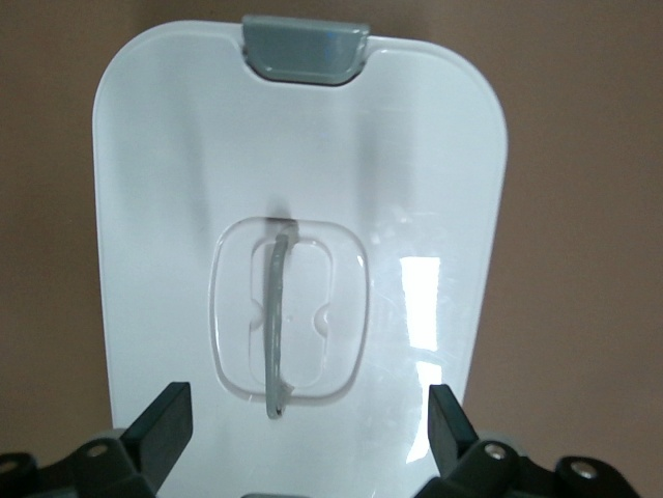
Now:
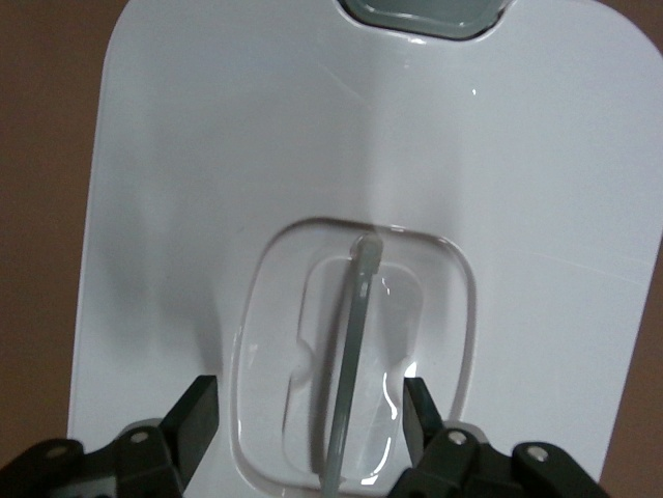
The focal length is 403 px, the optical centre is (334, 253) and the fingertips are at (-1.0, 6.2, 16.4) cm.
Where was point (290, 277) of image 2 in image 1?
[241, 259]
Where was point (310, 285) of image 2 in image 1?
[254, 262]
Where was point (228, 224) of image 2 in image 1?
[194, 226]
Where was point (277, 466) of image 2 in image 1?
[248, 382]
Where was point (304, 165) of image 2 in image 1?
[240, 181]
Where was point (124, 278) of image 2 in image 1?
[128, 269]
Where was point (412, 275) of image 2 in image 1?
[323, 249]
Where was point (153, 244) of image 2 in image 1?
[145, 244]
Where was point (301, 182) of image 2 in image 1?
[240, 193]
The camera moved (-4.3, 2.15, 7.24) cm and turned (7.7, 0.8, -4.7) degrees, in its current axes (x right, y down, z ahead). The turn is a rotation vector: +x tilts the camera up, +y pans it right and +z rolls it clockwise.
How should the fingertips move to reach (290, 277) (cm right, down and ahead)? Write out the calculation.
Same point in image 1: (241, 259)
Lens distortion: small
With the camera's turn undone = (241, 259) rotated by (-7.7, -0.8, 4.7) degrees = (232, 306)
Disparity in x = 232 - 290 = -58 px
Pixels from centre = 232 - 334 = -102 px
Depth = (focal length * move right - pixels from centre * move ahead) / disparity = (403 * (-4.3) - (-102) * 7.24) / (-58) = (-1732.9 - (-738.48)) / (-58) = -994.42 / (-58) = 17.1 cm
Right of the camera = (x - centre x) * depth / focal length = (290 - 334) * 17.1 / 403 = -1.9 cm
Down from the camera = (y - centre y) * depth / focal length = (277 - 253) * 17.1 / 403 = 1.0 cm
From the fingertips = (right, down, depth) - fingertips = (-1.9, 1.0, 17.1) - (-1.0, 6.2, 16.4) = (-0.9, -5.2, 0.7) cm
Between the fingers? no
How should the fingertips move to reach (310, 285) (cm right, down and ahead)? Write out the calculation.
Same point in image 1: (254, 262)
Lens distortion: small
With the camera's turn undone = (254, 262) rotated by (-7.7, -0.8, 4.7) degrees = (244, 310)
Disparity in x = 244 - 310 = -66 px
Pixels from centre = 244 - 334 = -90 px
Depth = (focal length * move right - pixels from centre * move ahead) / disparity = (403 * (-4.3) - (-90) * 7.24) / (-66) = (-1732.9 - (-651.6)) / (-66) = -1081.3 / (-66) = 16.4 cm
Right of the camera = (x - centre x) * depth / focal length = (310 - 334) * 16.4 / 403 = -1.0 cm
Down from the camera = (y - centre y) * depth / focal length = (285 - 253) * 16.4 / 403 = 1.3 cm
From the fingertips = (right, down, depth) - fingertips = (-1.0, 1.3, 16.4) - (-1.0, 6.2, 16.4) = (0.0, -4.9, 0.0) cm
Between the fingers? no
